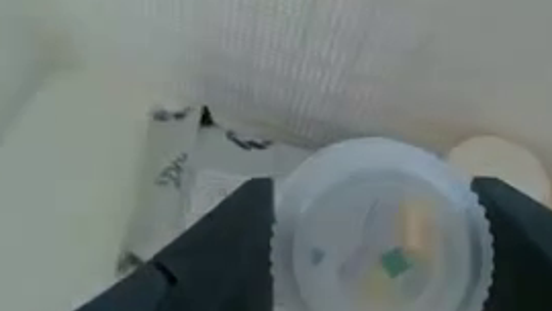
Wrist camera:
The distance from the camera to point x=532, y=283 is 0.08 m.
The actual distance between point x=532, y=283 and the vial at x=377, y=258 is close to 0.02 m.
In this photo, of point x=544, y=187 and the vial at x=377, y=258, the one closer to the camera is the vial at x=377, y=258.
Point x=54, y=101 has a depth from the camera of 0.35 m.
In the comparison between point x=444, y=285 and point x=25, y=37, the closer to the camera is point x=444, y=285.
